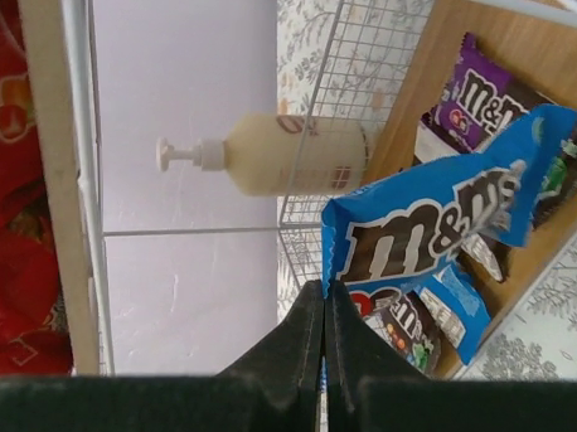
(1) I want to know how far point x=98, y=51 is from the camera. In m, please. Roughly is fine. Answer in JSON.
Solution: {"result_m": 0.65}
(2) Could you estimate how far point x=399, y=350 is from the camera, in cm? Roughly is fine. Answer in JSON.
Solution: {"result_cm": 38}
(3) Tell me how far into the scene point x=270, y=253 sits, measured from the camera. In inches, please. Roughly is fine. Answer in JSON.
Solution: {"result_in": 30}
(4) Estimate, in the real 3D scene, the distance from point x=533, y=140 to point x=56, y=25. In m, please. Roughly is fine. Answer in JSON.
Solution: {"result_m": 0.16}
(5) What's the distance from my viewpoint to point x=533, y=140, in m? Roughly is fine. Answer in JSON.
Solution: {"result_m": 0.18}
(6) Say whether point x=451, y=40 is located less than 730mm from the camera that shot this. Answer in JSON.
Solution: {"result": true}
